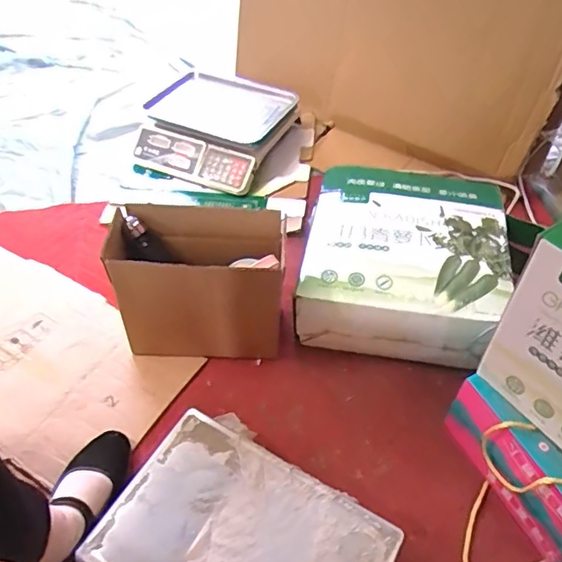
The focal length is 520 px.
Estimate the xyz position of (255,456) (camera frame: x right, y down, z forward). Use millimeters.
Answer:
(-35, 239, 713)

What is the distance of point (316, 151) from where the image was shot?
4.546 ft

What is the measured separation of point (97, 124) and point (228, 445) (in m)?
1.106

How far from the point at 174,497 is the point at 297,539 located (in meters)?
0.166

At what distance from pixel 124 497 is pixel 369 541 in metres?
0.317

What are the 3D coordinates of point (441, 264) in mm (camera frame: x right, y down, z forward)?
(275, -29, 893)

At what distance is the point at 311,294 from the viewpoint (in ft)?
2.868

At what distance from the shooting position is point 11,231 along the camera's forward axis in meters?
1.209

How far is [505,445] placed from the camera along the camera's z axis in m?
0.707

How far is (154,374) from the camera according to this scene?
0.926 m

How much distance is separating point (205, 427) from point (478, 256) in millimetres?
544

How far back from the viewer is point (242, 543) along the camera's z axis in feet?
2.107

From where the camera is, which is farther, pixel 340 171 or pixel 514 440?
pixel 340 171

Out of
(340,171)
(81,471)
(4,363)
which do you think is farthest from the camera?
(340,171)

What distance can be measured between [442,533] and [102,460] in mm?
517

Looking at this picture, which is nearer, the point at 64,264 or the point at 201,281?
the point at 201,281

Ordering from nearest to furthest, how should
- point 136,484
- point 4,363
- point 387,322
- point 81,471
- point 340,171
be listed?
point 136,484 < point 81,471 < point 387,322 < point 4,363 < point 340,171

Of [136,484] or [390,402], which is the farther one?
[390,402]

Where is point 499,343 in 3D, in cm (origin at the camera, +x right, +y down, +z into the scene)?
(29.2, 8.3, 69.8)

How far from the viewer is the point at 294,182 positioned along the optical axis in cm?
130.8

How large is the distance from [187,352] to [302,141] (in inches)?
27.24

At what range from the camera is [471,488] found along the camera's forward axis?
780mm

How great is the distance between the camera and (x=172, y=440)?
73.2cm
